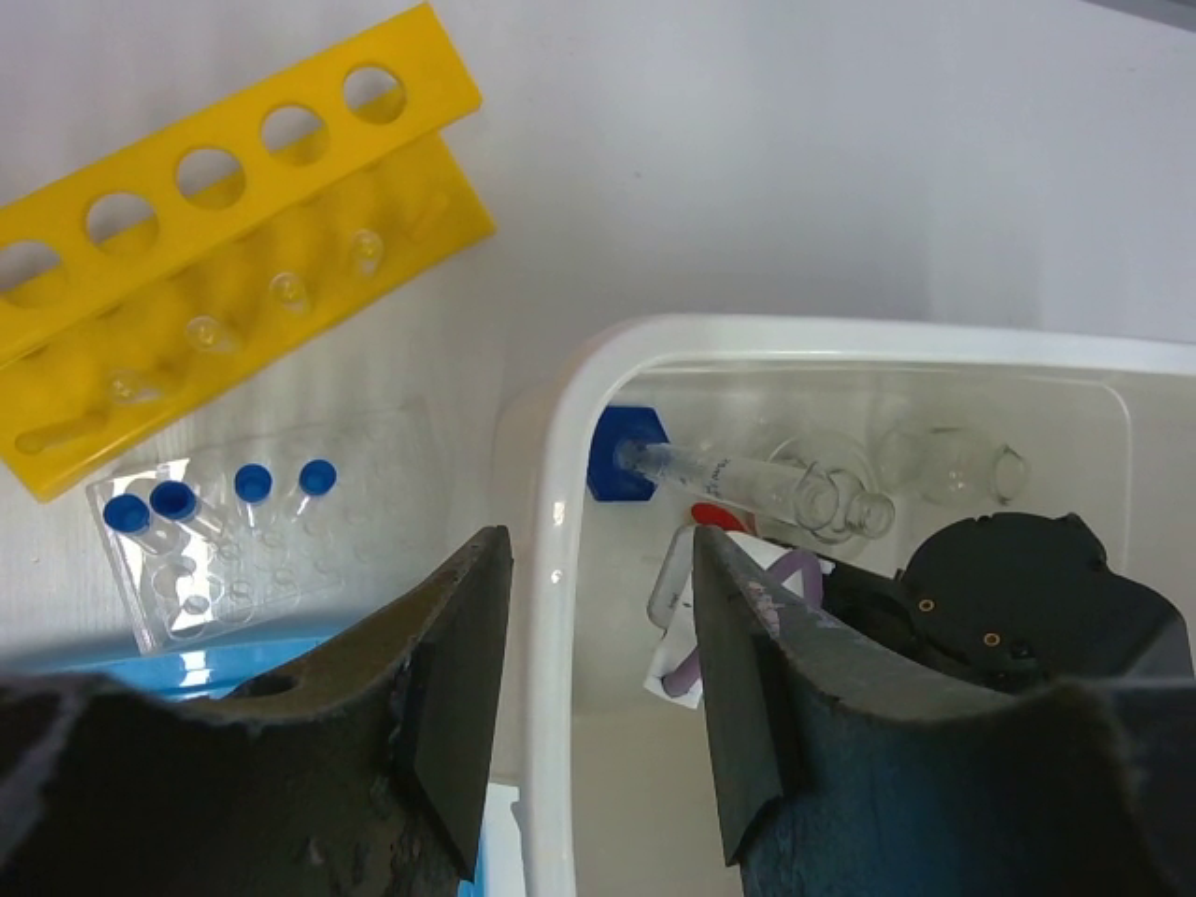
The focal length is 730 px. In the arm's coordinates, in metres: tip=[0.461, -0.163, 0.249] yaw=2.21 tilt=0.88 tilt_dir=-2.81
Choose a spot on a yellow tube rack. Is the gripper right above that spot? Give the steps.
Yellow tube rack: at (197, 253)
Spot straight below the gripper: (526, 505)
Offset right in the image: about -0.093 m
Offset up in the image: about 0.081 m
Image right, in the arm's axes = (cos(yaw), sin(yaw)) = (cos(2.21), sin(2.21)) = (-0.597, 0.803)
Image up, in the arm's axes = (-sin(yaw), cos(yaw)) = (-0.803, -0.597)
Move = offset right * image right + offset up * image up = -0.093 * (-0.597, 0.803) + 0.081 * (-0.803, -0.597) = (-0.010, -0.123) m
New position = tip + move = (0.461, -0.163) + (-0.010, -0.123) = (0.451, -0.286) m
Distance to move = sqrt((-0.010)^2 + (-0.123)^2) = 0.123 m
Lined up (within 0.02 m)? 0.123 >= 0.02, so no
